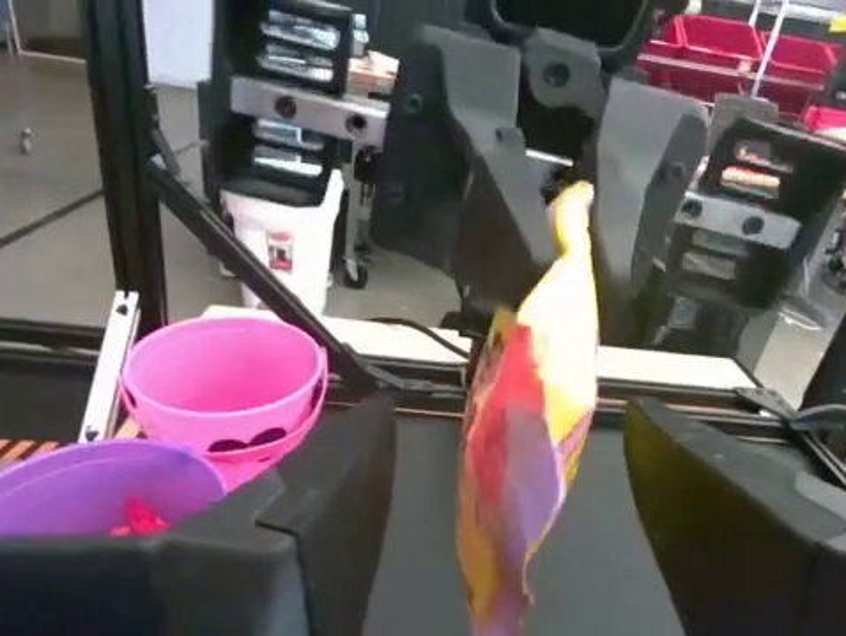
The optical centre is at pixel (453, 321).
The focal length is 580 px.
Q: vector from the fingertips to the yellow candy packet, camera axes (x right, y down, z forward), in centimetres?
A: [0.0, -0.8, -2.5]
